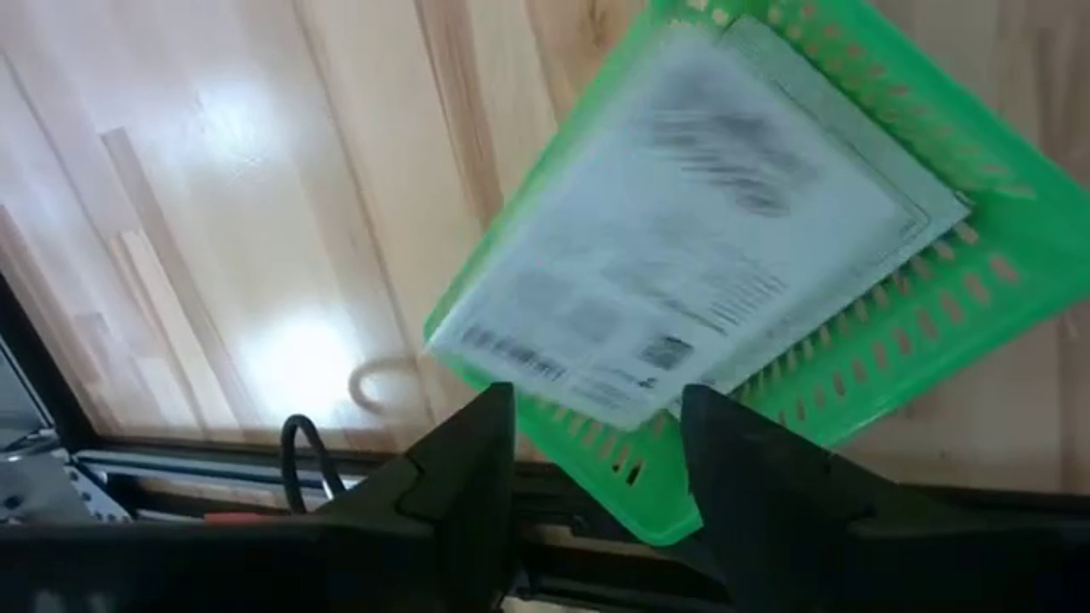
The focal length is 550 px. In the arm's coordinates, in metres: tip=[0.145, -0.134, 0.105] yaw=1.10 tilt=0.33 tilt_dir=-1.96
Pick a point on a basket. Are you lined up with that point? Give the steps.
Basket: pixel (1005, 271)
Where the gripper would land: (676, 252)
Gap right in the picture ~ 0.087 m
Gap up in the picture ~ 0.016 m (measured parallel to the ground, though from here the point appears below the landing spot)
Picture right, in the arm's axes = (cos(yaw), sin(yaw)) = (cos(1.10), sin(1.10)) = (0.454, 0.891)
Picture up, in the arm's axes = (-sin(yaw), cos(yaw)) = (-0.891, 0.454)
Move = gap right * picture right + gap up * picture up = 0.087 * (0.454, 0.891) + 0.016 * (-0.891, 0.454) = (0.025, 0.085) m
Target = tip + move = (0.145, -0.134) + (0.025, 0.085) = (0.170, -0.049) m
Distance to move = sqrt(0.025**2 + 0.085**2) = 0.089 m
Lined up (within 0.02 m)? 0.089 >= 0.02, so no
